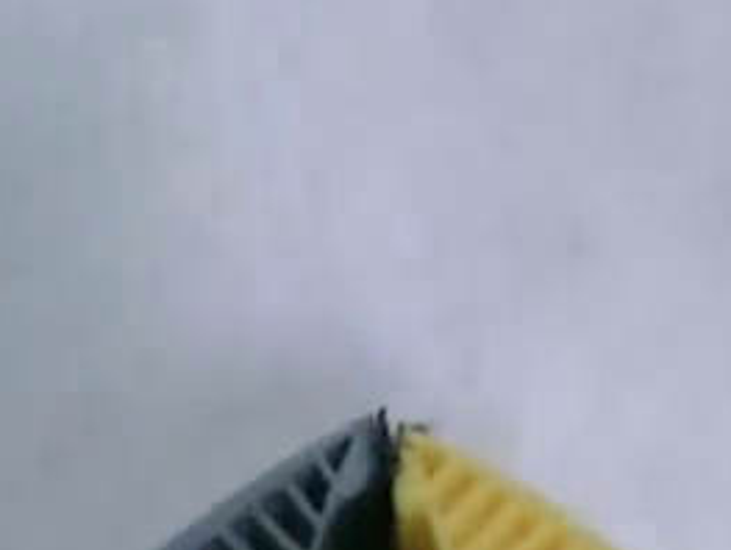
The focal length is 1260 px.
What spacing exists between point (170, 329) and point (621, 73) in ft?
0.209

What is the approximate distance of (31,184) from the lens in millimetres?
169

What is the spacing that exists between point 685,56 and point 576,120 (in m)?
0.015

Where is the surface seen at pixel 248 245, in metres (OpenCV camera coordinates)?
(-0.015, -0.004, 0.158)

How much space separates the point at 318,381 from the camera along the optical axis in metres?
0.153

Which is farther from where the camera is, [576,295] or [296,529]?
[576,295]

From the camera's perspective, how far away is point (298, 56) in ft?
0.528

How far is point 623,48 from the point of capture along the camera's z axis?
0.149 metres

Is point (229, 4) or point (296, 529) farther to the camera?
point (229, 4)

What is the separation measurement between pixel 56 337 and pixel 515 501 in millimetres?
72

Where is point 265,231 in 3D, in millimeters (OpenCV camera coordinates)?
(-12, -5, 158)

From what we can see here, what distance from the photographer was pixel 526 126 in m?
0.151

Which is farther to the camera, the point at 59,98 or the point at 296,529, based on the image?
the point at 59,98

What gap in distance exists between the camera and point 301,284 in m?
0.156

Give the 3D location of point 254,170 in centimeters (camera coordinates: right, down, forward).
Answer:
(-1.4, -1.3, 16.0)

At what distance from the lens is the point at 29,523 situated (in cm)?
16.0

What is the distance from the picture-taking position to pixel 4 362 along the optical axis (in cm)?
16.5

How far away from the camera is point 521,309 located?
14.7 cm
